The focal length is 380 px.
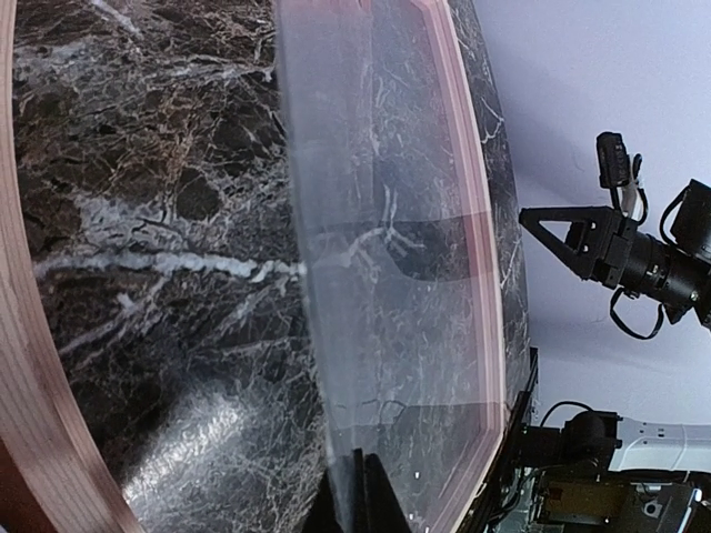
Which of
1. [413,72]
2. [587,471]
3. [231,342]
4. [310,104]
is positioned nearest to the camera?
[231,342]

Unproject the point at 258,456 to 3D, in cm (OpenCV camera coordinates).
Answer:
(-3.2, 6.8, 12.4)

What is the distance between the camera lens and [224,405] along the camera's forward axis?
0.377ft

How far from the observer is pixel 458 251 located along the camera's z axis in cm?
29.0

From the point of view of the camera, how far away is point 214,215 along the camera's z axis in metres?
0.116

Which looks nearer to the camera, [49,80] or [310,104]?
[49,80]

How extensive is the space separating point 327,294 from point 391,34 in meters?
0.181

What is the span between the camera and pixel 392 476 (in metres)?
0.200

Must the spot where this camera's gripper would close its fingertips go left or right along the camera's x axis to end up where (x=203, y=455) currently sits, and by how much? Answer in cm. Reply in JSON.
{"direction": "left", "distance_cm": 4.8}

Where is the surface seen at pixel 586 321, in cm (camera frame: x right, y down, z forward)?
(41.4, 9.3, 56.5)

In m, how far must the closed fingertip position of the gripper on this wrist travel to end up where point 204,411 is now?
0.050

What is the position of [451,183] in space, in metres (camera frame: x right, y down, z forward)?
(0.082, -0.065, 0.285)

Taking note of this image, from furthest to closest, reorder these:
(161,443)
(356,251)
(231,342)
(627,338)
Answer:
1. (627,338)
2. (356,251)
3. (231,342)
4. (161,443)

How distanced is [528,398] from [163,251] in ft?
1.929

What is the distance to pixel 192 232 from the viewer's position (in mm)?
109

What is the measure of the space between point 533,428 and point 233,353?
50.7 cm

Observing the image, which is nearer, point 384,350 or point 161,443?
point 161,443

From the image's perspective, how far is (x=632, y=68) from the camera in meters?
0.407

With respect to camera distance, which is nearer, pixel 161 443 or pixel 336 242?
pixel 161 443

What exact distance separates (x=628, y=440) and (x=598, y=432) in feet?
0.146

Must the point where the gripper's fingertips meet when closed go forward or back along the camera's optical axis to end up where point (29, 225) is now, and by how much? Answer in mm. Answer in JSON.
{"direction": "back", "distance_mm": 23}

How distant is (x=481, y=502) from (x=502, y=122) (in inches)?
19.46

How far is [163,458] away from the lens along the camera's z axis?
0.306 ft

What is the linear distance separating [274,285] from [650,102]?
612mm

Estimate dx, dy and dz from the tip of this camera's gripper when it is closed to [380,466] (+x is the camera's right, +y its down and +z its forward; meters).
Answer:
(0.006, -0.007, -0.011)

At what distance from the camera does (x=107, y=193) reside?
86 mm

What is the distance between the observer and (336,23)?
0.172 metres
